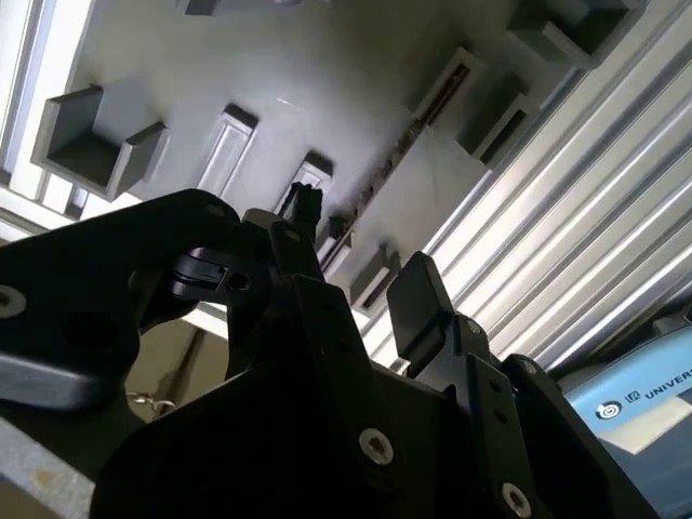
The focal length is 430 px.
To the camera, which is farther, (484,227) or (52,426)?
(484,227)

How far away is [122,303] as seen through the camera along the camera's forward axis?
0.070 m

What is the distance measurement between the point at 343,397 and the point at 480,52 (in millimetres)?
197

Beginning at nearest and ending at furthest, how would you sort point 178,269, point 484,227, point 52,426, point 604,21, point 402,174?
point 52,426, point 178,269, point 604,21, point 402,174, point 484,227

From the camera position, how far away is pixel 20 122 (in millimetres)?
228

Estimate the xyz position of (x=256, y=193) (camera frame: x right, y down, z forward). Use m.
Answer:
(-0.049, -0.037, 0.240)

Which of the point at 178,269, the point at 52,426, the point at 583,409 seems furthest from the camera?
the point at 583,409

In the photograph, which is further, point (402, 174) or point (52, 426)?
point (402, 174)

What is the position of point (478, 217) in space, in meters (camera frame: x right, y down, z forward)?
(0.081, -0.025, 0.259)

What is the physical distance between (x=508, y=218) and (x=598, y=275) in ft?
0.259

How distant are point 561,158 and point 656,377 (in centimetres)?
16.1

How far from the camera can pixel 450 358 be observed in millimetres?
109

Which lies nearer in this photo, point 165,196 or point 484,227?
point 165,196

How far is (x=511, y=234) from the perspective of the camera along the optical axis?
0.265 metres

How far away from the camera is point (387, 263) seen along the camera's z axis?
0.252 meters

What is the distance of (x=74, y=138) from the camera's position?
8.27 inches

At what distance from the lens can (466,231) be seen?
26.3 centimetres

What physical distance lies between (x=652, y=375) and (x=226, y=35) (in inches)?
12.71

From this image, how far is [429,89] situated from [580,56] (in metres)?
0.062

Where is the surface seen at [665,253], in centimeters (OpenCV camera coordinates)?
(20.6, -0.3, 27.2)

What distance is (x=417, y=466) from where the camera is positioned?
7.1 centimetres

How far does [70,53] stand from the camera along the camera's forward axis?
0.211 metres

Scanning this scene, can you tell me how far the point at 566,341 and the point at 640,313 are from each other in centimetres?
5.3
